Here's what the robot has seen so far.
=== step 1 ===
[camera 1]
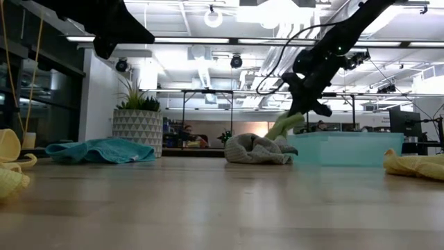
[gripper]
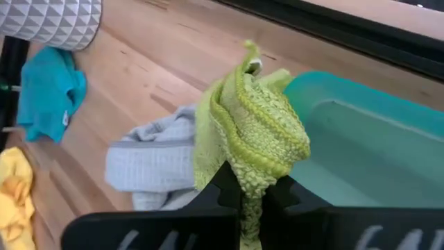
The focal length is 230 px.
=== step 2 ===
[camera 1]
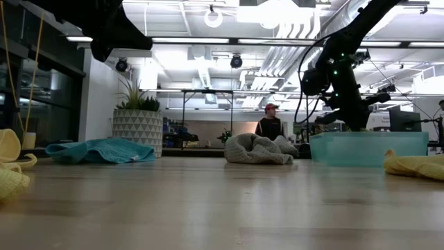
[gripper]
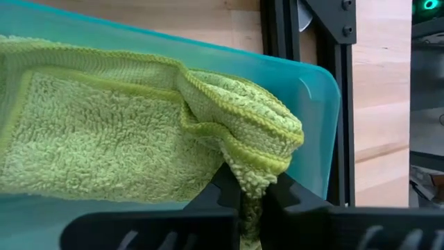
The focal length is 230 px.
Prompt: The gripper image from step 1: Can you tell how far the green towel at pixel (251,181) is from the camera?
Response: About 3.0 in

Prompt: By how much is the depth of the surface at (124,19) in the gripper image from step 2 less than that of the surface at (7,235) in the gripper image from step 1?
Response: 13.4 in

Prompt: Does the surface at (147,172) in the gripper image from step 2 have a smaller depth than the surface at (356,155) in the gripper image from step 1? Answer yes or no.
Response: Yes

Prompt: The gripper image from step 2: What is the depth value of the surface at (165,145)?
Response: About 4.3 in

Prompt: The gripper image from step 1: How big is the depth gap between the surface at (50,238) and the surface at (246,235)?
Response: About 14.1 in

